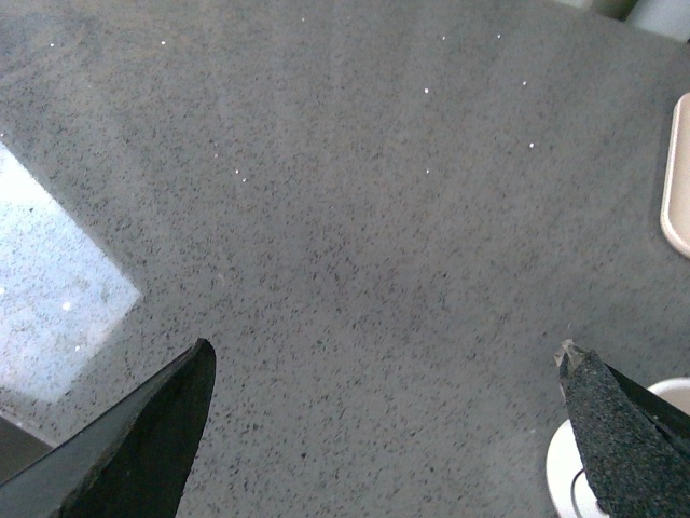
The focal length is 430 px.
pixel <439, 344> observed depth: 12 inches
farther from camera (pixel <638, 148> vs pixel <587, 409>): pixel <638, 148>
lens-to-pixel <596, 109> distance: 17 inches
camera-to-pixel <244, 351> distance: 11 inches
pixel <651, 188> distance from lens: 15 inches
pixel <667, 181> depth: 15 inches
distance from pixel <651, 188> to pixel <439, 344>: 10 inches
